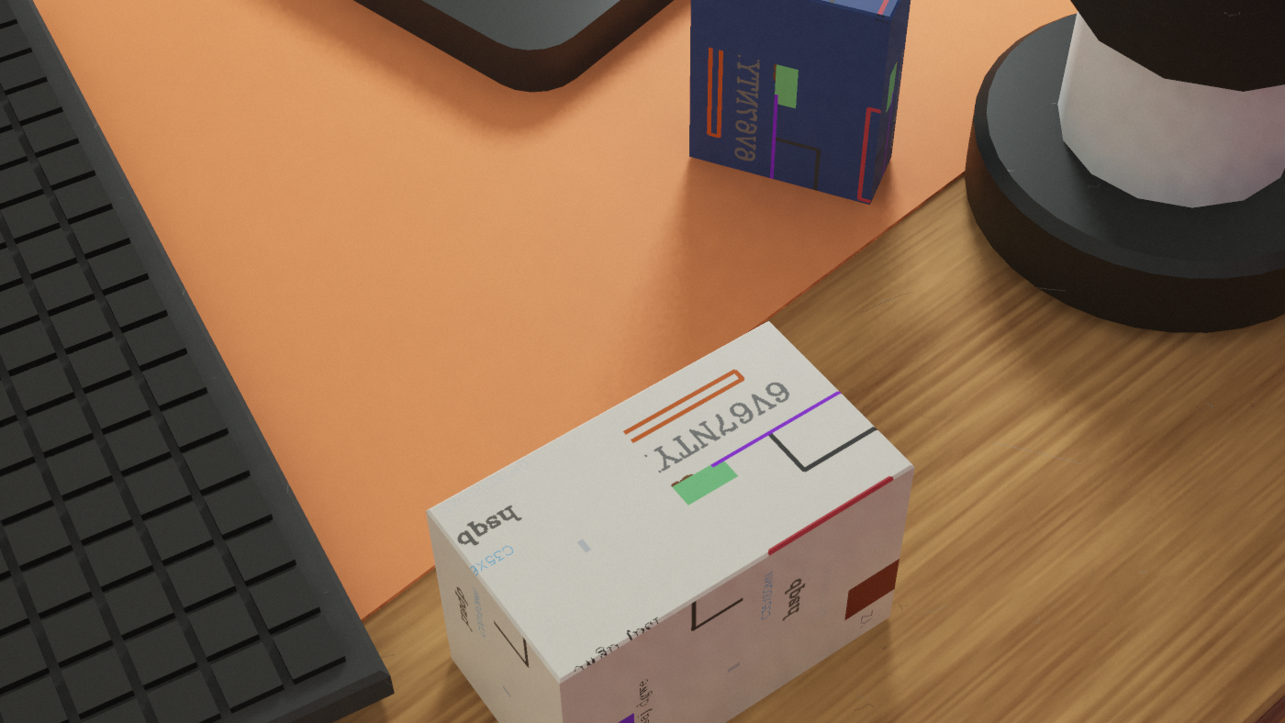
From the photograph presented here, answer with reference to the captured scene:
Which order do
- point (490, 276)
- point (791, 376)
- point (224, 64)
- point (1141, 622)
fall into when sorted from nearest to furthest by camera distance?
1. point (791, 376)
2. point (1141, 622)
3. point (490, 276)
4. point (224, 64)

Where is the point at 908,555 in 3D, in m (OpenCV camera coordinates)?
(0.082, 0.060, 0.581)

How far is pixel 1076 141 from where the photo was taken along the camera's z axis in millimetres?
638

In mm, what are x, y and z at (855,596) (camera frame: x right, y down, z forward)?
(61, 68, 541)

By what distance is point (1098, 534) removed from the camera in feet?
1.92

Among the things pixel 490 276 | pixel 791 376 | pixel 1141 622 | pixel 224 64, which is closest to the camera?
pixel 791 376

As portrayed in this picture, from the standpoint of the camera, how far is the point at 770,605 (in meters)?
0.51

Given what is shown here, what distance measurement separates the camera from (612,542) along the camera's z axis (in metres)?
0.49

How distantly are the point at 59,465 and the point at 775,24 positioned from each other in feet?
0.89

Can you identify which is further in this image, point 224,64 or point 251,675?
point 224,64

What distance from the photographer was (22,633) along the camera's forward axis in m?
0.55

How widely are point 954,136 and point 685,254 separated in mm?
117

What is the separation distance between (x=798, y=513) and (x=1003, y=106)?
0.22 m

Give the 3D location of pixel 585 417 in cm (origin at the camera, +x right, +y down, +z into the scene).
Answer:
(-1.9, 1.8, 61.5)

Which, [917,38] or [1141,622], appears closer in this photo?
[1141,622]

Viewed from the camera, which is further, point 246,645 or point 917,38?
point 917,38

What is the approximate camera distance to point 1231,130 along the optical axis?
23.59 inches

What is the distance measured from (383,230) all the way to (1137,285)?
26.2 cm

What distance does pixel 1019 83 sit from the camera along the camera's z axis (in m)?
0.67

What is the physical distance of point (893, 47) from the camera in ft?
2.06

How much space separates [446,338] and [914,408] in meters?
0.16

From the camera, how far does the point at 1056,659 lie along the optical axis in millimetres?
557
